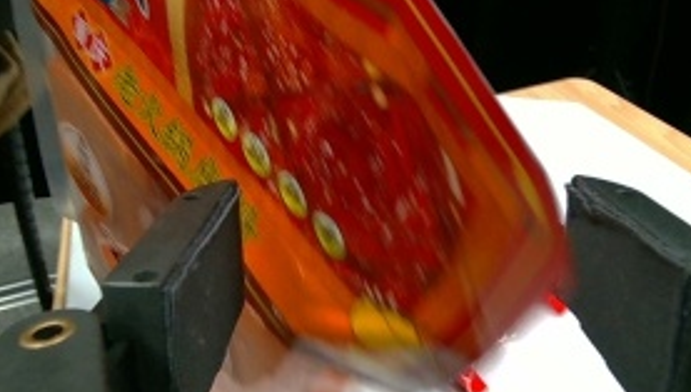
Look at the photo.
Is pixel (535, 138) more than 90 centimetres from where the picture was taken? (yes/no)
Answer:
no
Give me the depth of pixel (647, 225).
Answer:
7.9 centimetres
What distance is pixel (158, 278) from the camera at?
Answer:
6.9 centimetres
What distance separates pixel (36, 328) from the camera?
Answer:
6.6 centimetres
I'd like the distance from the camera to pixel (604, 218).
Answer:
8.5 centimetres
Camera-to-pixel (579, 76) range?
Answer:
151.9 centimetres
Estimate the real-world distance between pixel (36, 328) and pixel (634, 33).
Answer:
158.0 centimetres
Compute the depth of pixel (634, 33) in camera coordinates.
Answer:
136.5 centimetres
